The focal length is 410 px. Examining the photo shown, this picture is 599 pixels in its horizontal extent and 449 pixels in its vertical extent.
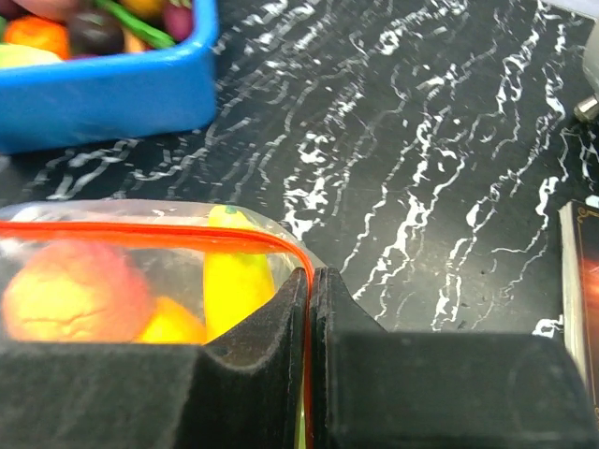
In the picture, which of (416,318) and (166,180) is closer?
(416,318)

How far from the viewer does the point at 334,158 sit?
438 millimetres

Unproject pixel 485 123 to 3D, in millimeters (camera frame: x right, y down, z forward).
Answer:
(210, -114, 442)

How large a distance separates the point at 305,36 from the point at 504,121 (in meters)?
0.27

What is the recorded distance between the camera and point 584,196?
0.39 m

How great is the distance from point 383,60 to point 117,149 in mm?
330

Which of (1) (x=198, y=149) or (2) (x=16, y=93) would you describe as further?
(1) (x=198, y=149)

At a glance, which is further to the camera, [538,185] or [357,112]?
[357,112]

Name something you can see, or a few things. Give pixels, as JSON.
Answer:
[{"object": "zipper", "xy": [124, 231]}]

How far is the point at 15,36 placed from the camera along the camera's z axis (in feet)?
1.56

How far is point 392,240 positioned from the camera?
38.9 centimetres

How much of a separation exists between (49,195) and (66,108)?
103mm

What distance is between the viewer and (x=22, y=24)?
0.48m

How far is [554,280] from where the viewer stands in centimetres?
35.6

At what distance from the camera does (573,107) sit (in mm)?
442

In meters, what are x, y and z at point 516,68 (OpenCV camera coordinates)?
(0.266, -0.191, 0.475)

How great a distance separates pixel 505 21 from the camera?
0.51 m

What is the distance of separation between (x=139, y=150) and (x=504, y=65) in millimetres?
443
